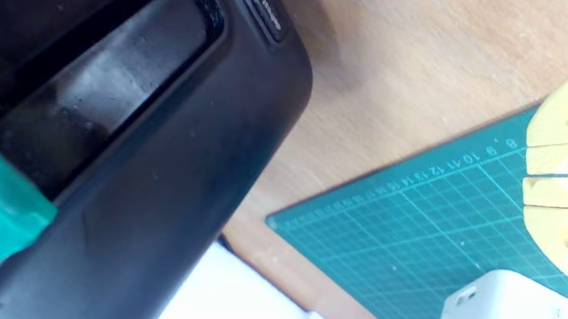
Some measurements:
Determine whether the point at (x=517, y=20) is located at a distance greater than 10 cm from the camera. Yes
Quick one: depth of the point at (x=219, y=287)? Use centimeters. Estimated at 59.3 cm.
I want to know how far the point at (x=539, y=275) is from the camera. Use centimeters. Looks like 35.9 cm.
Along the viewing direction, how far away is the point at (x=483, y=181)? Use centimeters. Somewhere near 31.6 cm.
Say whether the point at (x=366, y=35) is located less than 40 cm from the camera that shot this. Yes
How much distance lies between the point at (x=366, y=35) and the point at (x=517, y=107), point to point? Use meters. Just about 0.101 m.
